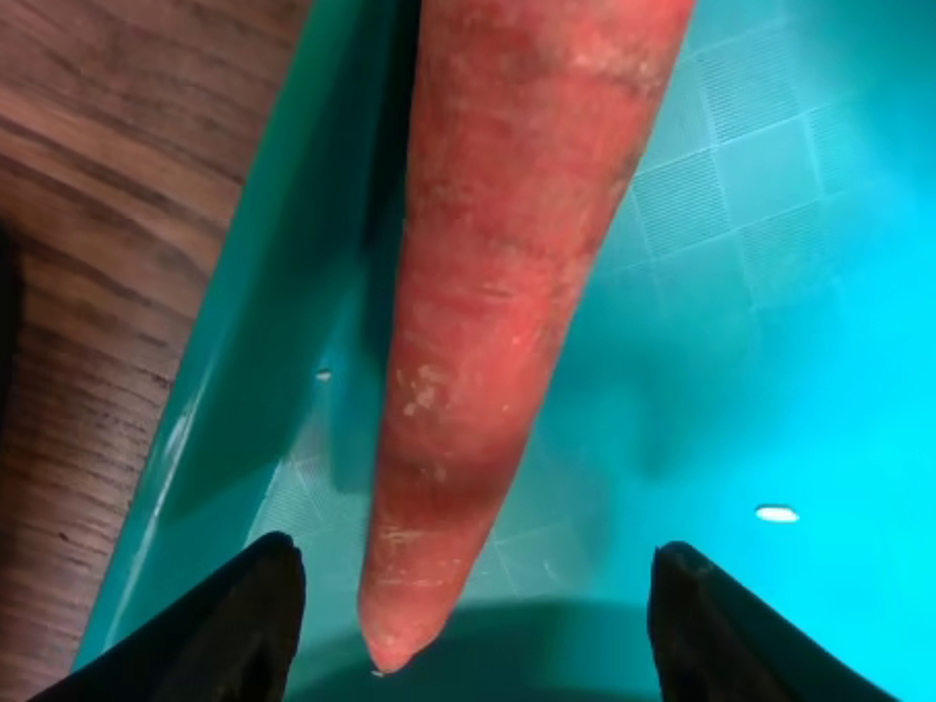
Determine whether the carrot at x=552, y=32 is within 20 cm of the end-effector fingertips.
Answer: yes
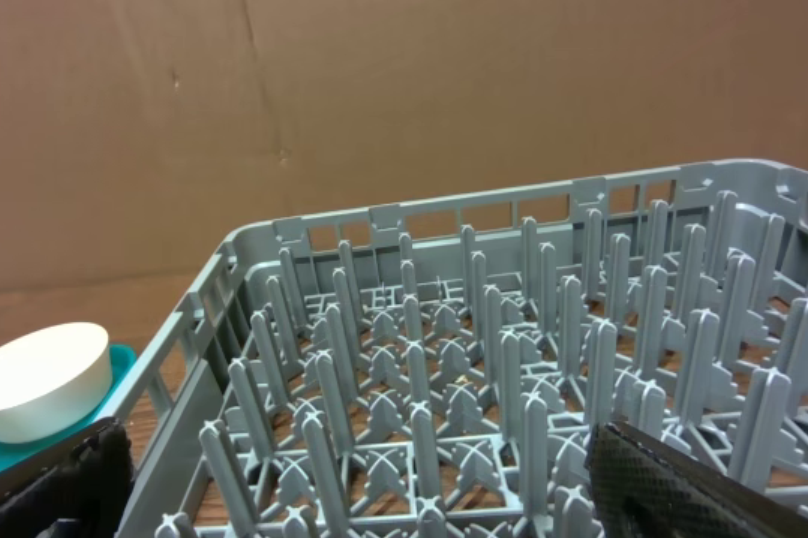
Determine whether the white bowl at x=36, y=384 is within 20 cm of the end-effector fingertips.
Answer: no
